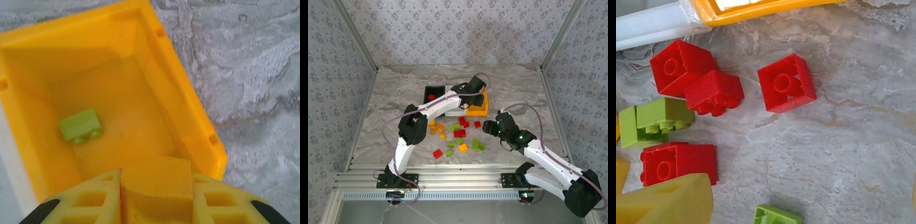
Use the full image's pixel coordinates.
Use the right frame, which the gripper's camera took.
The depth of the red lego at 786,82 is 21.2 cm.
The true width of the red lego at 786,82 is 3.7 cm.
